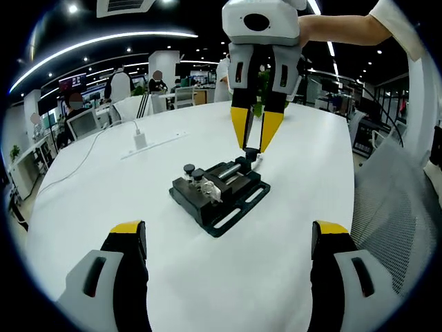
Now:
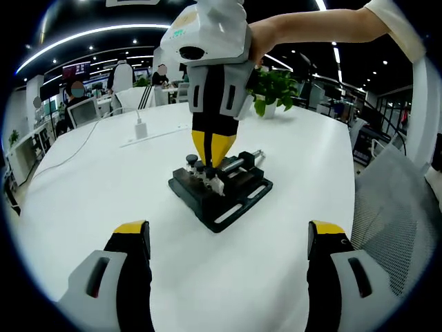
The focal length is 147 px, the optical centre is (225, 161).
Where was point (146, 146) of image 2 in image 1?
[145, 156]
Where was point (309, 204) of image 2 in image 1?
[308, 204]
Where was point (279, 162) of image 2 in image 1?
[277, 164]
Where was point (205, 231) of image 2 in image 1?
[205, 236]
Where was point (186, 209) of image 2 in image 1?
[186, 216]
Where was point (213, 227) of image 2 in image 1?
[212, 232]
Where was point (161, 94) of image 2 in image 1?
[158, 100]
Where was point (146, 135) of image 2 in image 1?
[145, 145]
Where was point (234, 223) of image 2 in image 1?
[233, 227]
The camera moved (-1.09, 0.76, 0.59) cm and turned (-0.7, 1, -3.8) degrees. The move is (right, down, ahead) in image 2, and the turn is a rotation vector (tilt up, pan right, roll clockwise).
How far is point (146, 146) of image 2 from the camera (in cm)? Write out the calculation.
Same point in image 1: (145, 156)
Lens distortion: too large to triangulate
Depth ≈ 37.8 cm
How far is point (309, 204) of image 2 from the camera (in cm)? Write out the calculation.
Same point in image 1: (308, 204)
Lens distortion: too large to triangulate
Depth ≈ 22.4 cm
